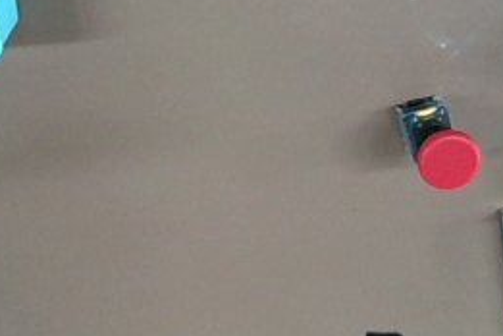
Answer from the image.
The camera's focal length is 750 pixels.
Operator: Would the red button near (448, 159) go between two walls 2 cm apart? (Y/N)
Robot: N
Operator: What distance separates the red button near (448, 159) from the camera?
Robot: Approximately 45.3 cm
